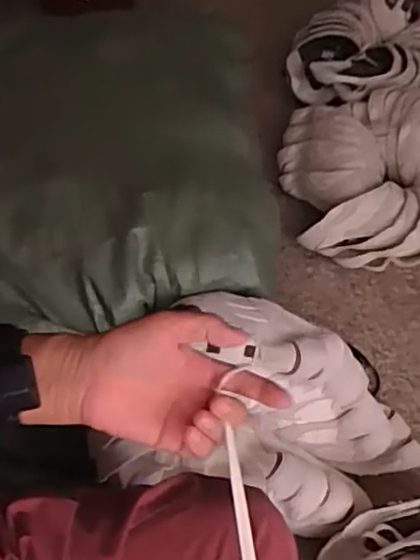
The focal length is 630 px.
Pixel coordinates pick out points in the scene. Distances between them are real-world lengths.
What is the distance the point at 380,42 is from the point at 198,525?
127.0cm

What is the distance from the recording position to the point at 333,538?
80.7 cm

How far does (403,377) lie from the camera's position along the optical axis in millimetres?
1064

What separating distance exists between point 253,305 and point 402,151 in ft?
1.926

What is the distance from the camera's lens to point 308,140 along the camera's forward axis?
4.113 feet

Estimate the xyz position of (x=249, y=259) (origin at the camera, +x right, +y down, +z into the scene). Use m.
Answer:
(0.053, -0.022, 0.905)

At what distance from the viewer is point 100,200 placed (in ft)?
2.766

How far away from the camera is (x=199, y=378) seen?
44.1 cm

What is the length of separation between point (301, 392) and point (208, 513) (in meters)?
0.444

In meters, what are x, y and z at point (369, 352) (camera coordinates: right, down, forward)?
(0.272, 0.130, 1.097)

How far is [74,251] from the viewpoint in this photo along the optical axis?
829 millimetres

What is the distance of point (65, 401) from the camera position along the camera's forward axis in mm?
403

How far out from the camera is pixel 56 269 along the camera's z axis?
831 millimetres

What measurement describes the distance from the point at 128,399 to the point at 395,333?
2.639 ft

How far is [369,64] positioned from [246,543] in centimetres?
122.1

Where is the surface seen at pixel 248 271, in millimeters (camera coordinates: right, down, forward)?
(51, -6, 895)

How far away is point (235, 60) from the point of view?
128.7 centimetres
